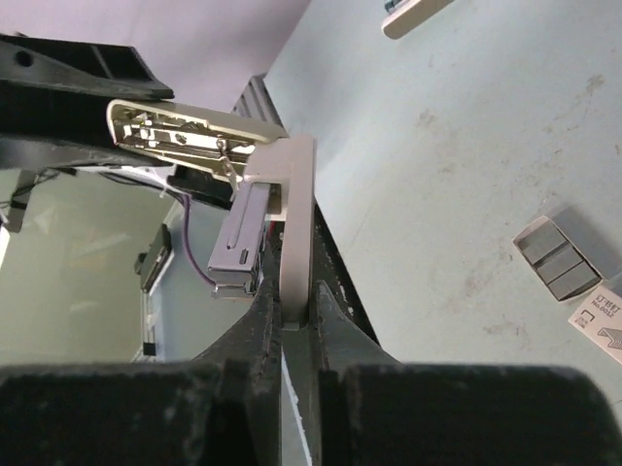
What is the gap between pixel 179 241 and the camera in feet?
2.95

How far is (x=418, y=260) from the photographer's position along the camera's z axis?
38.7 cm

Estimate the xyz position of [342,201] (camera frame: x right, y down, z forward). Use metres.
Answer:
(0.037, -0.037, 0.496)

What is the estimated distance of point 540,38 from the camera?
0.34 meters

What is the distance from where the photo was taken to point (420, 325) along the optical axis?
0.37 meters

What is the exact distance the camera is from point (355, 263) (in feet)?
1.49

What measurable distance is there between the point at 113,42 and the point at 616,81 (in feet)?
2.30

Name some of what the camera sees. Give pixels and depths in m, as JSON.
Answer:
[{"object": "grey striped staples", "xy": [561, 256], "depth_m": 0.280}]

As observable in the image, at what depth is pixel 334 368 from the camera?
7.0cm

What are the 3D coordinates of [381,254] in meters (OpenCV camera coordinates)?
(0.071, 0.022, 0.426)

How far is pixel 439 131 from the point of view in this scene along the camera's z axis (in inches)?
15.87

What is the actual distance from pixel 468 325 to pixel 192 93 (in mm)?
667

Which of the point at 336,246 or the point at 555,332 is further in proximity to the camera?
the point at 336,246

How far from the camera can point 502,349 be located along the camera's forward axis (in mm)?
307

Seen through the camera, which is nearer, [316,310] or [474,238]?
[316,310]

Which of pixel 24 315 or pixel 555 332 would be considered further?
pixel 24 315

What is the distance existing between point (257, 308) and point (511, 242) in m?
0.27

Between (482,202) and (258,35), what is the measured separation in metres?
0.56
